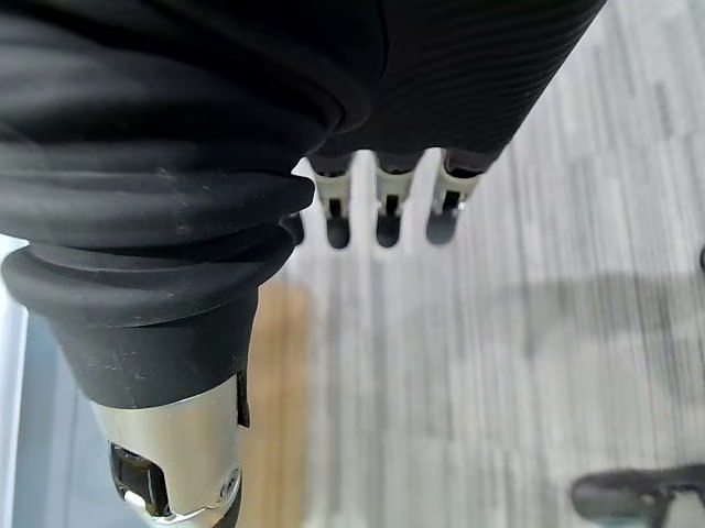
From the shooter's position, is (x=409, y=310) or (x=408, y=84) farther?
(x=409, y=310)

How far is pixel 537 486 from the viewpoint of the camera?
0.516m

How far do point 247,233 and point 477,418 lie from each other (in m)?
0.603

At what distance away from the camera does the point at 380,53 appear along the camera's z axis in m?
0.061

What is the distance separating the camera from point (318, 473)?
0.697 meters

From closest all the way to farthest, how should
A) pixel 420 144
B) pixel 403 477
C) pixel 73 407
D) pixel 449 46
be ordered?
pixel 449 46 → pixel 420 144 → pixel 73 407 → pixel 403 477

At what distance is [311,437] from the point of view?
71.3 cm

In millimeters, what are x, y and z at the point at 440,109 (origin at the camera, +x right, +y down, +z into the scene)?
(22, -40, 78)

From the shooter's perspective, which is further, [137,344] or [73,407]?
[73,407]

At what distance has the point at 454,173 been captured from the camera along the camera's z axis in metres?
0.113

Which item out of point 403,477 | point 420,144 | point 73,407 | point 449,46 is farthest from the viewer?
point 403,477

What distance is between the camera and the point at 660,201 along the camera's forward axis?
1.573 feet

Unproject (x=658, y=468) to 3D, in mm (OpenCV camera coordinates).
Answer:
(431, 261, 452)

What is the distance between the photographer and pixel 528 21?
0.185 feet

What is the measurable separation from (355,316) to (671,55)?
656mm

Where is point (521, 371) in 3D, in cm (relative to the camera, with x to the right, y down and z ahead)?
(28.4, 14.9, 53.9)

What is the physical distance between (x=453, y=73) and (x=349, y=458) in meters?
0.721

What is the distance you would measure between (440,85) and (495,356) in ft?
1.859

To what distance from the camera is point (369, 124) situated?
84 mm

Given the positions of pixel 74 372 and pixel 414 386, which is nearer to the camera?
pixel 74 372

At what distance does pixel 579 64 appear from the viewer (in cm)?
53.8

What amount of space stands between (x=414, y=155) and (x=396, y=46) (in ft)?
0.149

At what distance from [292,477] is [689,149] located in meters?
0.905
